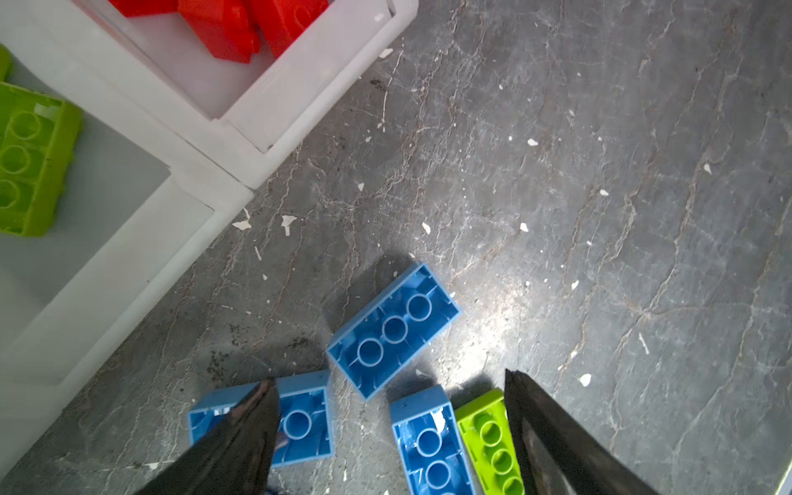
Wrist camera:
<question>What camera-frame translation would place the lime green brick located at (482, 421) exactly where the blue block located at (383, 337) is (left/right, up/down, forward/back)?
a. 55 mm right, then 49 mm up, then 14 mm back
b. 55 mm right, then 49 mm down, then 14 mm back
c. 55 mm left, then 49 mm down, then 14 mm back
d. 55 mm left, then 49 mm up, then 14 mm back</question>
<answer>d</answer>
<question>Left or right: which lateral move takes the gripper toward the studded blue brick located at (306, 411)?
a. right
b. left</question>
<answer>b</answer>
